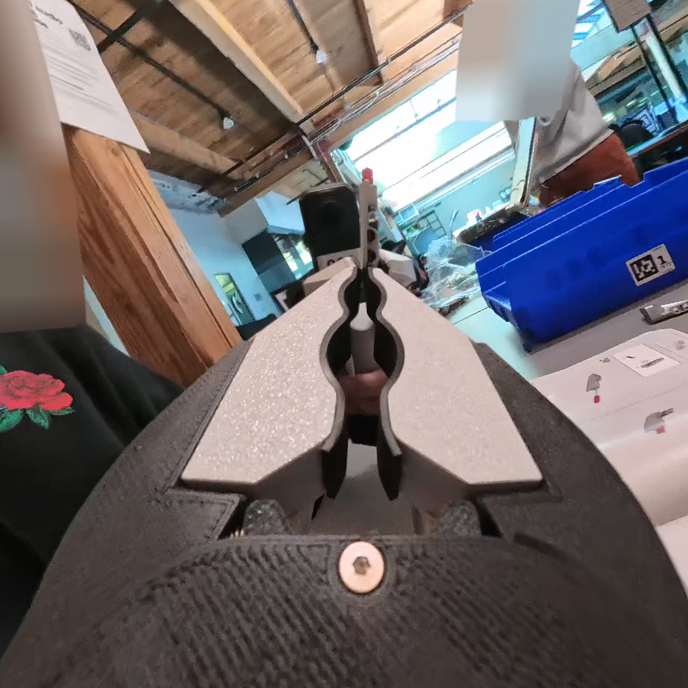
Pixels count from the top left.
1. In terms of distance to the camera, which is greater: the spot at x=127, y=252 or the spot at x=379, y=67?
the spot at x=379, y=67
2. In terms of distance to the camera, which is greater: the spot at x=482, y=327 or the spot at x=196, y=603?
the spot at x=482, y=327
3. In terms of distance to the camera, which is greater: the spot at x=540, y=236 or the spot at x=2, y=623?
the spot at x=540, y=236
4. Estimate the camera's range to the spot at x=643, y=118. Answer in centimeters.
~314.1 centimetres
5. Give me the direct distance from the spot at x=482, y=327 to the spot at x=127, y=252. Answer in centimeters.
~74.0 centimetres
